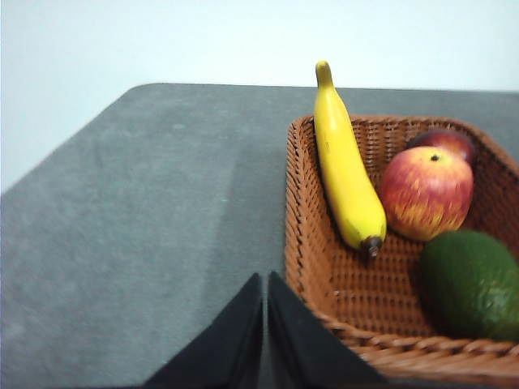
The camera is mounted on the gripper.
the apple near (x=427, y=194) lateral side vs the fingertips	right
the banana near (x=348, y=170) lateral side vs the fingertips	right
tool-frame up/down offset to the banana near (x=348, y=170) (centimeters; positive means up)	-2.1
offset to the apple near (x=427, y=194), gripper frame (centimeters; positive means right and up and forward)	(12.1, -2.5, 15.5)
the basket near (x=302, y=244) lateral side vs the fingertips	right
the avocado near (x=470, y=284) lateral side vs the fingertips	right
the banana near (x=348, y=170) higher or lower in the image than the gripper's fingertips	higher
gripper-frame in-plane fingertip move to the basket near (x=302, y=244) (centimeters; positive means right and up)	(2.1, -3.7)
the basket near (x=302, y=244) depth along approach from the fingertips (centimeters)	9.6
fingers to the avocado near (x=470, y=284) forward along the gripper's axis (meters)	0.075
